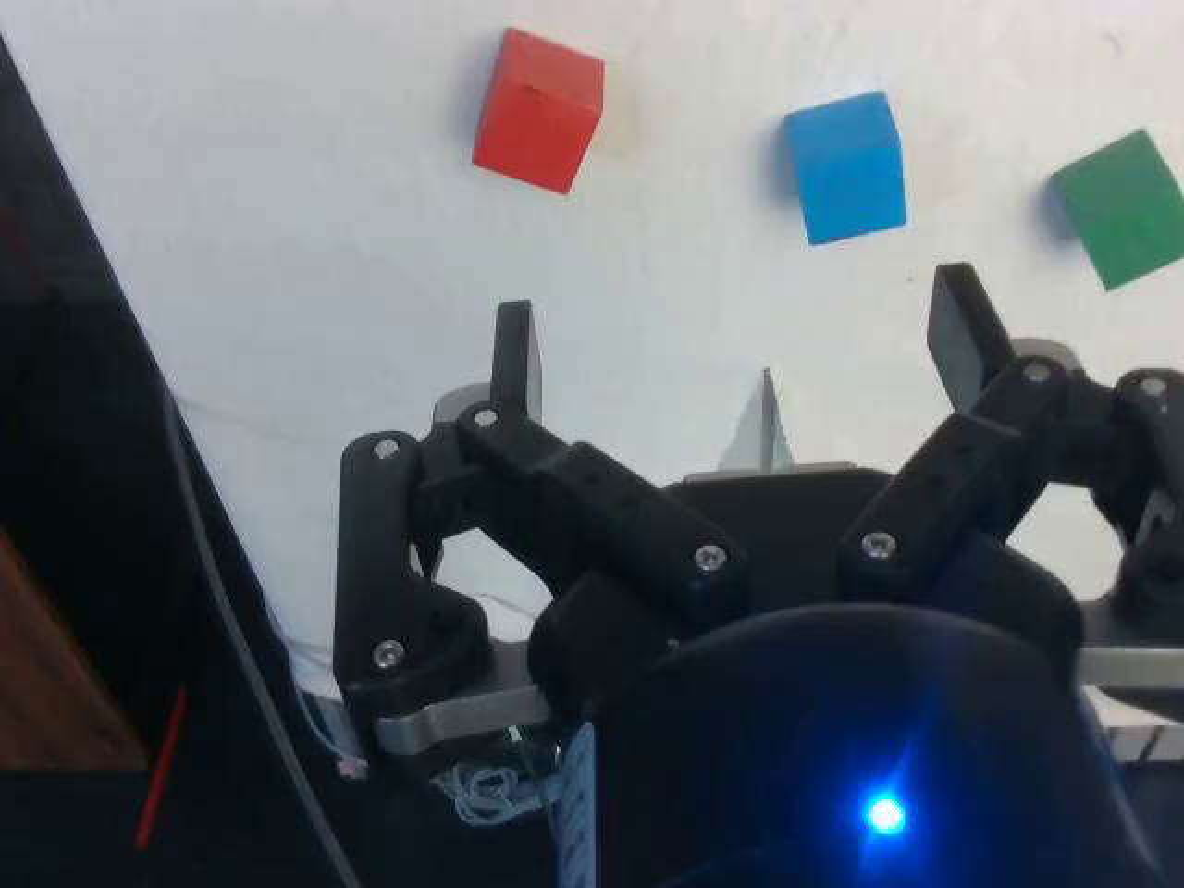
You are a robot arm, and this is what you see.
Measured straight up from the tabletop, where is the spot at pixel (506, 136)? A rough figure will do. 2 in
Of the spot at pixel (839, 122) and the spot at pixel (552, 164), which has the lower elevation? the spot at pixel (839, 122)
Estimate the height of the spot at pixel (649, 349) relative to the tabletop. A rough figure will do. 0 in
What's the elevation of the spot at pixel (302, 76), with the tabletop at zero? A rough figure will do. 0 in
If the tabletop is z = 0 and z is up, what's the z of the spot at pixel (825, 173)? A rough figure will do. 2 in
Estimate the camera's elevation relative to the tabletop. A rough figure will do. 21 in
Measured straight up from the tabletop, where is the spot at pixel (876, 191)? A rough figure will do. 2 in
